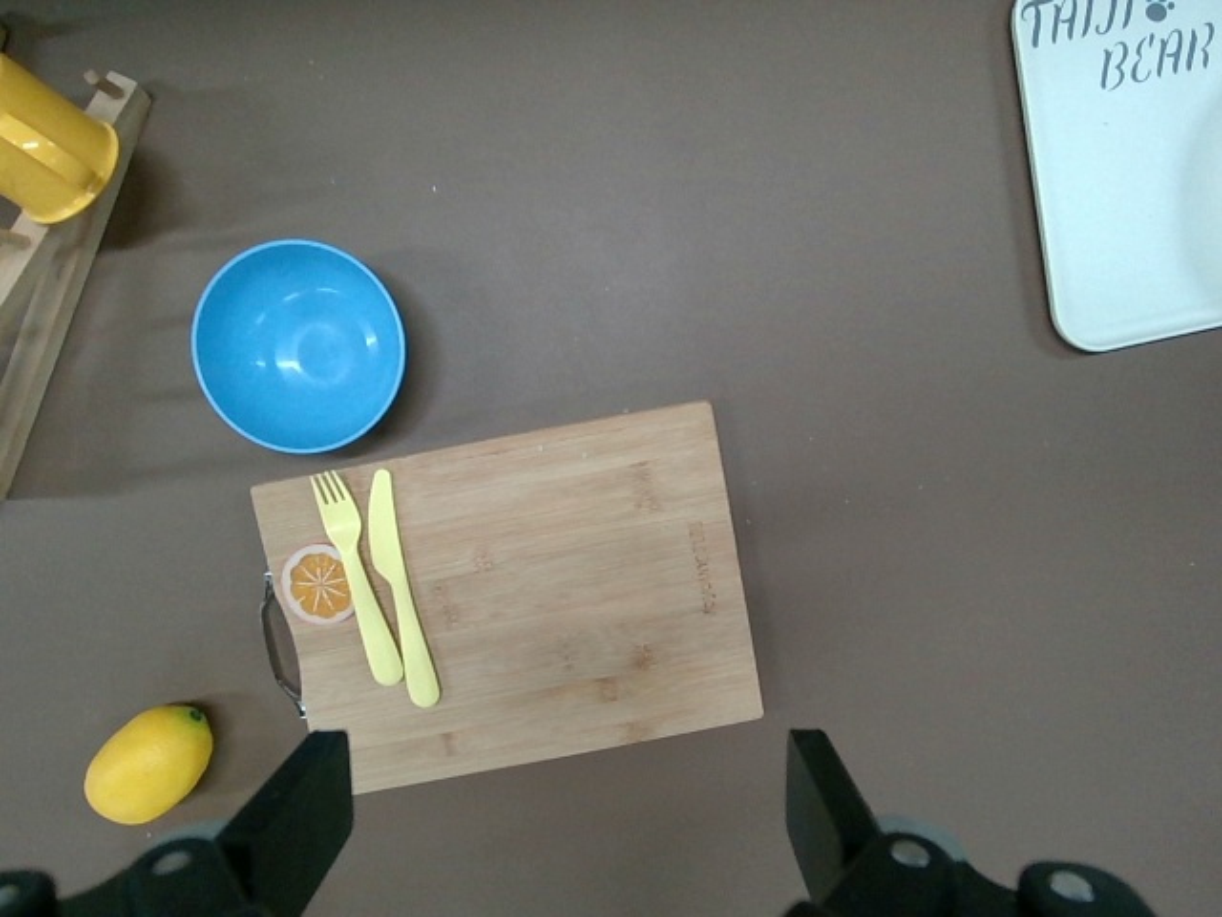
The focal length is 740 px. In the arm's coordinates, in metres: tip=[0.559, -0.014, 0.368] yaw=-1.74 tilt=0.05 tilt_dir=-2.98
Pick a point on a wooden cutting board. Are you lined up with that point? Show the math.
Wooden cutting board: at (569, 553)
Spot straight below the gripper: (594, 486)
Gap right in the image ≈ -0.019 m
Gap up in the image ≈ -0.047 m
Image right, in the arm's axes = (cos(yaw), sin(yaw)) = (cos(-1.74), sin(-1.74)) = (-0.168, -0.986)
Image up, in the arm's axes = (-sin(yaw), cos(yaw)) = (0.986, -0.168)
Move = gap right × image right + gap up × image up = -0.019 × (-0.168, -0.986) + (-0.047) × (0.986, -0.168) = (-0.043, 0.027) m
Target = tip + move = (0.559, -0.014) + (-0.043, 0.027) = (0.516, 0.013) m
Distance to move = √((-0.043)² + 0.027²) = 0.051 m
Lined up (within 0.02 m)? 0.051 ≥ 0.02, so no
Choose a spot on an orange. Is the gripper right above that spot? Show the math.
Orange: at (316, 591)
Spot straight below the gripper: (594, 486)
Gap right in the image ≈ -0.199 m
Gap up in the image ≈ -0.069 m
Image right, in the arm's axes = (cos(yaw), sin(yaw)) = (cos(-1.74), sin(-1.74)) = (-0.168, -0.986)
Image up, in the arm's axes = (-sin(yaw), cos(yaw)) = (0.986, -0.168)
Move = gap right × image right + gap up × image up = -0.199 × (-0.168, -0.986) + (-0.069) × (0.986, -0.168) = (-0.035, 0.208) m
Target = tip + move = (0.559, -0.014) + (-0.035, 0.208) = (0.524, 0.194) m
Distance to move = √((-0.035)² + 0.208²) = 0.211 m
Lined up (within 0.02 m)? 0.211 ≥ 0.02, so no
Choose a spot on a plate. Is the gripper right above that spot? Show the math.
Plate: at (298, 342)
Spot straight below the gripper: (594, 486)
Gap right in the image ≈ -0.201 m
Gap up in the image ≈ 0.105 m
Image right, in the arm's axes = (cos(yaw), sin(yaw)) = (cos(-1.74), sin(-1.74)) = (-0.168, -0.986)
Image up, in the arm's axes = (-sin(yaw), cos(yaw)) = (0.986, -0.168)
Move = gap right × image right + gap up × image up = -0.201 × (-0.168, -0.986) + 0.105 × (0.986, -0.168) = (0.137, 0.181) m
Target = tip + move = (0.559, -0.014) + (0.137, 0.181) = (0.696, 0.167) m
Distance to move = √(0.137² + 0.181²) = 0.227 m
Lined up (within 0.02 m)? 0.227 ≥ 0.02, so no
